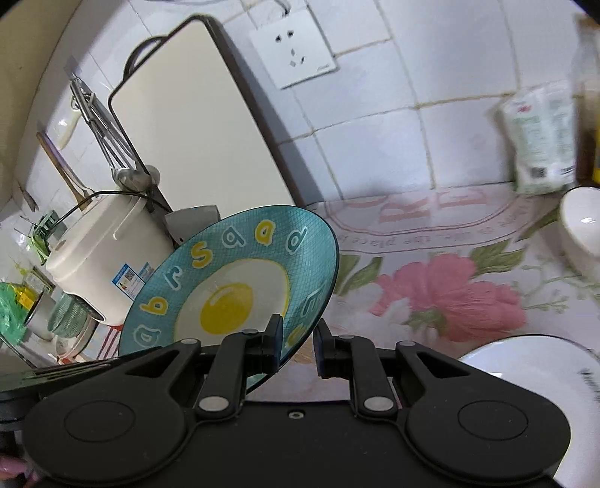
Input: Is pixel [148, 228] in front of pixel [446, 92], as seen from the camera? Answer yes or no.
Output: No
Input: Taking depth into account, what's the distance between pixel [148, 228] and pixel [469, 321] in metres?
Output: ~0.562 m
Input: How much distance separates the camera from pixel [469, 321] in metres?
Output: ~0.227 m
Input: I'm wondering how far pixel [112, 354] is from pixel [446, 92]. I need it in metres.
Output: ~0.723 m
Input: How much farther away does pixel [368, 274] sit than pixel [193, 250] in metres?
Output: ~0.074 m
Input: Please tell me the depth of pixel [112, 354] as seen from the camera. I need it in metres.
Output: ~0.463 m
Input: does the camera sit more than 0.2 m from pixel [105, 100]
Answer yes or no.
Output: Yes
